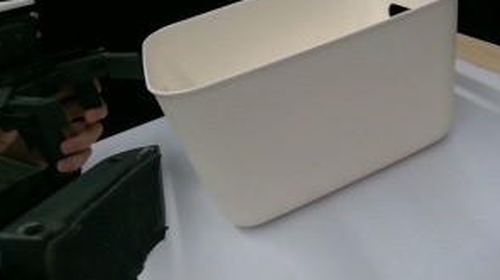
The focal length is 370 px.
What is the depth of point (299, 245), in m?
0.30
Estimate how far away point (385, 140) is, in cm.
32.3
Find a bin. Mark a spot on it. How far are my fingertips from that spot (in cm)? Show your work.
Where the fingertips would meet: at (334, 151), depth ~ 11.2 cm
Bin: at (320, 105), depth ~ 27.6 cm
Ahead = object depth - fingertip depth = 27.6 - 11.2 = 16.4 cm
Right of the fingertips ~ 0.2 cm
Down from the fingertips ~ -2.5 cm
Distance = sqrt(ahead**2 + right**2 + down**2) = sqrt(16.4**2 + 0.2**2 + (-2.5)**2) = 16.6 cm
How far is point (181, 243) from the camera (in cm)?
33.0
